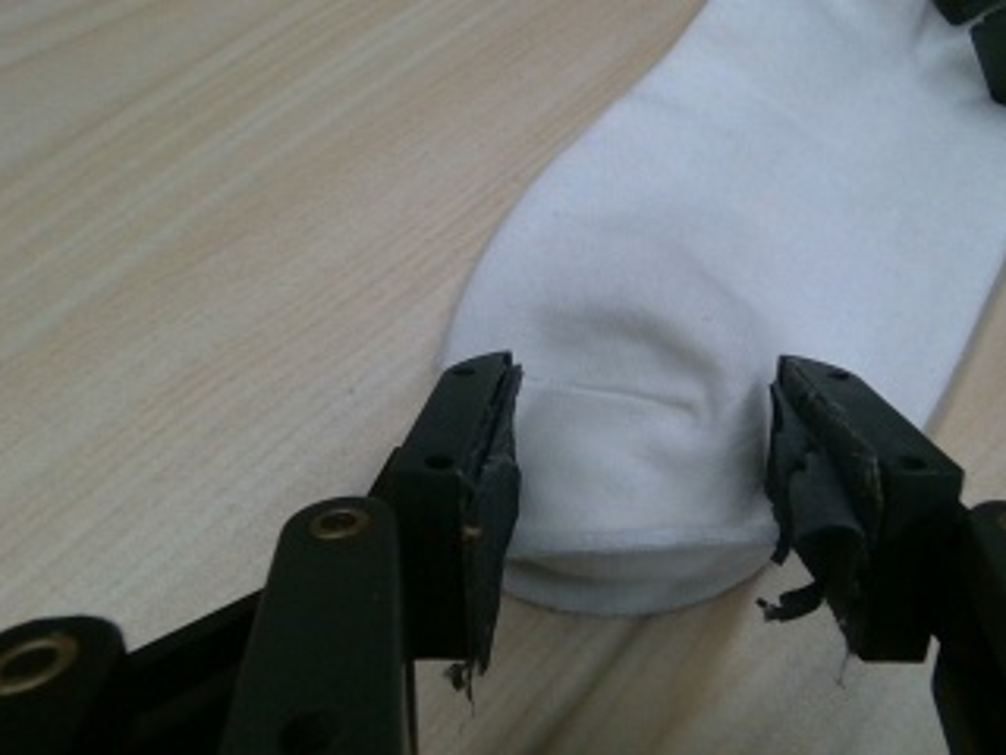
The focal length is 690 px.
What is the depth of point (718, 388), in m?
0.100
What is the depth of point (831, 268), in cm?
12.4
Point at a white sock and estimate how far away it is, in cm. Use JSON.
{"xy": [781, 209], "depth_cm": 13.0}
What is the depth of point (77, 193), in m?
0.132
